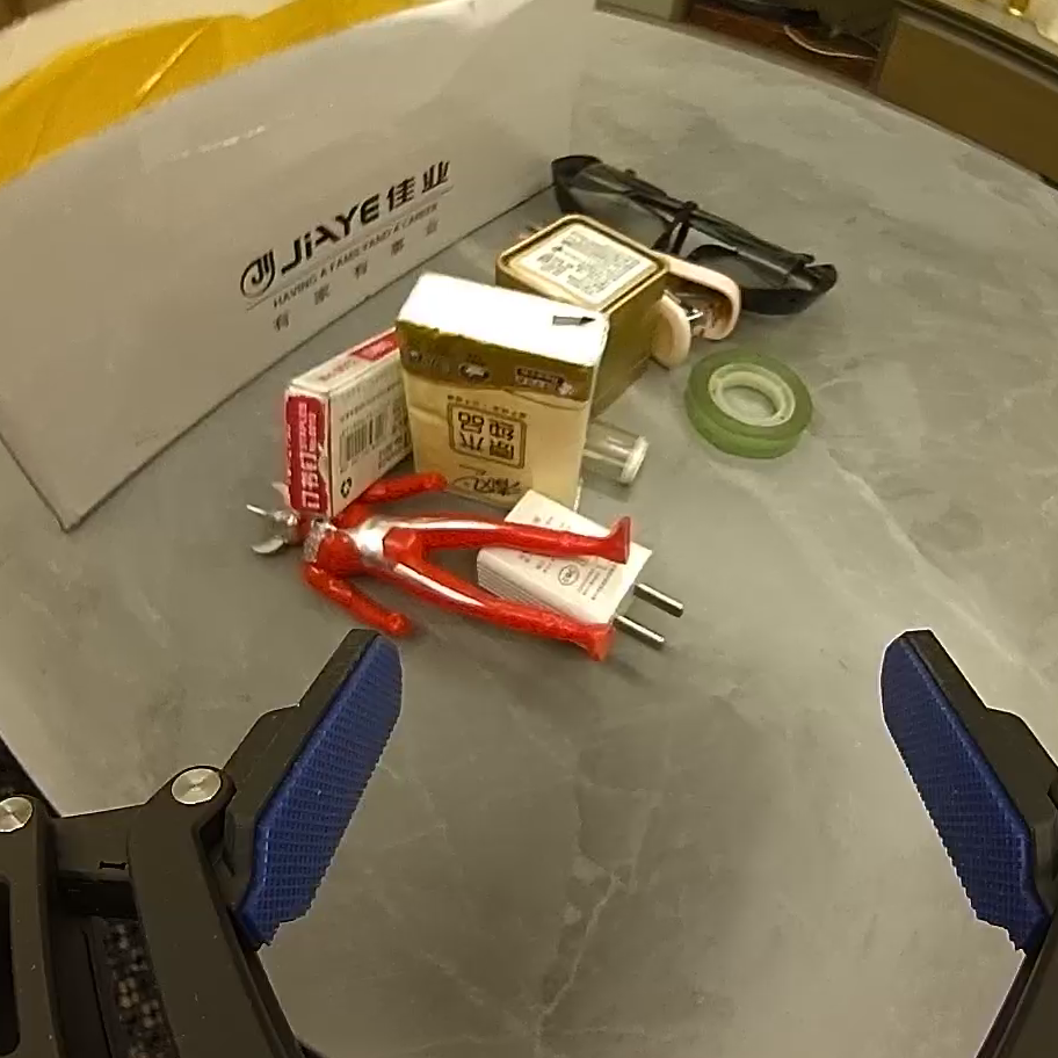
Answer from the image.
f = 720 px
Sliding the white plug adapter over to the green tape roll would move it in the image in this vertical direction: up.
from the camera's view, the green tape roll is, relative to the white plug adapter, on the right.
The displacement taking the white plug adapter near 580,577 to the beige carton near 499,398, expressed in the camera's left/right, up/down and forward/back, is 2 centimeters to the left, 5 centimeters up and 1 centimeter back.
